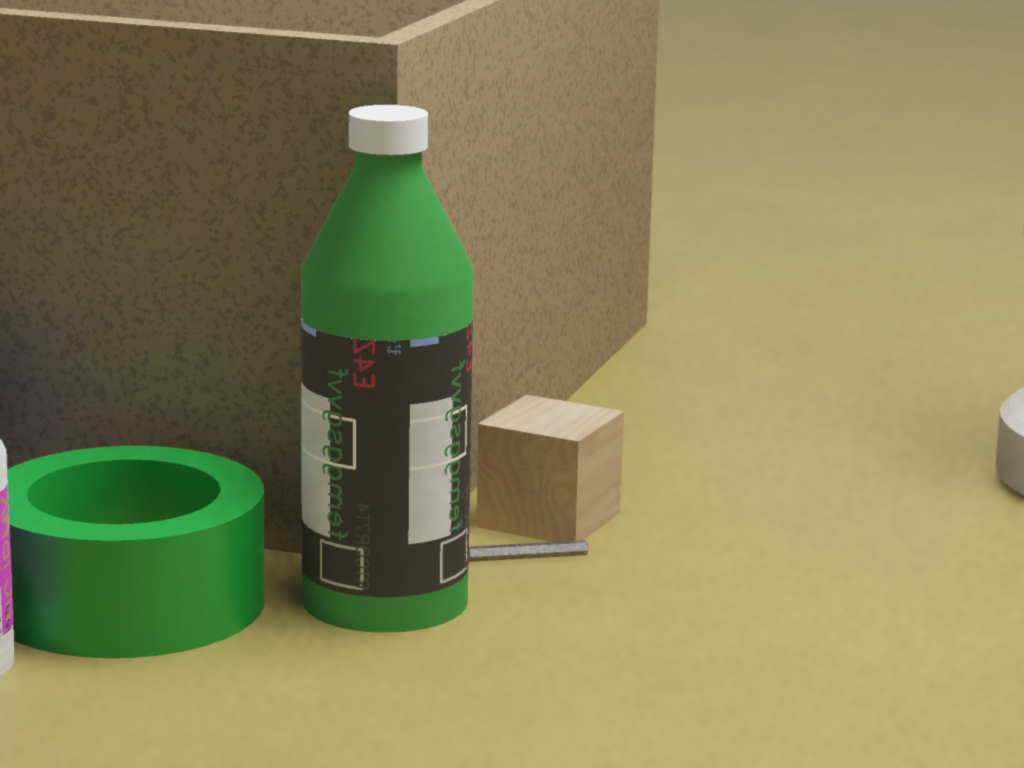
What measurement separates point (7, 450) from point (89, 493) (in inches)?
3.30

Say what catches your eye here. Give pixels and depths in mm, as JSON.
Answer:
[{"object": "bottle", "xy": [386, 392], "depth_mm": 976}]

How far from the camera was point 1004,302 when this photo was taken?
149.5cm

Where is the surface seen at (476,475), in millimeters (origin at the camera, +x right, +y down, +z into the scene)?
(-16, 42, 1168)

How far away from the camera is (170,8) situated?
4.794ft

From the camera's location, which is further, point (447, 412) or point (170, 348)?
point (170, 348)

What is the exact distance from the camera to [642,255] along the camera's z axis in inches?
55.52

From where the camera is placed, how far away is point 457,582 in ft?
3.34

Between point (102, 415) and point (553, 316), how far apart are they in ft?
0.84

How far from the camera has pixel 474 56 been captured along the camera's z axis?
3.604 ft

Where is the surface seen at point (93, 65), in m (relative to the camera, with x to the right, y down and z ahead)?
(-0.172, -0.131, 1.052)

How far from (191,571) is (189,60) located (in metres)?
0.21

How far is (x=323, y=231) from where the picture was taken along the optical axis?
38.75 inches

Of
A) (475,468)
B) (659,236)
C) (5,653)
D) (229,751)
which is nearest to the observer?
(229,751)

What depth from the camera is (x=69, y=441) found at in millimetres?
1106

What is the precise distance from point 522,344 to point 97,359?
0.22 meters

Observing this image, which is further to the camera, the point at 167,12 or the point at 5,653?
the point at 167,12

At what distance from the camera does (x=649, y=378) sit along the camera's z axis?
4.385 ft
